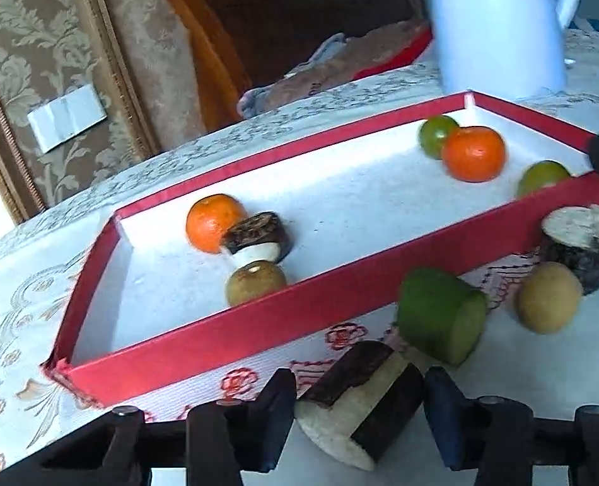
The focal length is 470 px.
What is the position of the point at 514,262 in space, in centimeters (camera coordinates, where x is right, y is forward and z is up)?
(10.6, 21.6, -0.9)

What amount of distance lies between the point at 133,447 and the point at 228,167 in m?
0.30

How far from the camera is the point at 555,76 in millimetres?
436

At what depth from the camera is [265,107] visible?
1.16 meters

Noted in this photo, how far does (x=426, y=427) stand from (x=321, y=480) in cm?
4.1

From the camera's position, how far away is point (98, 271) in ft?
0.97

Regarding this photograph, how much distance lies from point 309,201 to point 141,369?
0.18 metres

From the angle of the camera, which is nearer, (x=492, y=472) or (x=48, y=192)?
(x=492, y=472)

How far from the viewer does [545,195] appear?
20.5 centimetres

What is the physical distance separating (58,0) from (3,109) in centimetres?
28.1

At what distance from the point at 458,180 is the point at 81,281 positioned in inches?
9.94

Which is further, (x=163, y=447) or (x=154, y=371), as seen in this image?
(x=154, y=371)

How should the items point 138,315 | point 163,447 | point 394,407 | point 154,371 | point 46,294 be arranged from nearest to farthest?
1. point 163,447
2. point 394,407
3. point 154,371
4. point 138,315
5. point 46,294

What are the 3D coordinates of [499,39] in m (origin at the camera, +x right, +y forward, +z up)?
(0.198, 0.421, 0.213)

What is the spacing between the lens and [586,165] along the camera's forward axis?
253 mm

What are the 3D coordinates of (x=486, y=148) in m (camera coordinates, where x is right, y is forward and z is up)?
(0.118, 0.281, 0.061)

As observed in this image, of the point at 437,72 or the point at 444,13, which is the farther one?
the point at 437,72

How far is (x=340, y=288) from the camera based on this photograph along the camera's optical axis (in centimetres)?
20.2

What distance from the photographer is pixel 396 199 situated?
0.31 metres

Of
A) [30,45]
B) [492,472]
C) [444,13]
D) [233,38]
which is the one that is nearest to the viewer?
[492,472]

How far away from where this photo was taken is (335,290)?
7.97 inches

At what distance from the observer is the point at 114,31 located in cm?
102.7

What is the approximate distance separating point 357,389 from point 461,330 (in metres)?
0.06
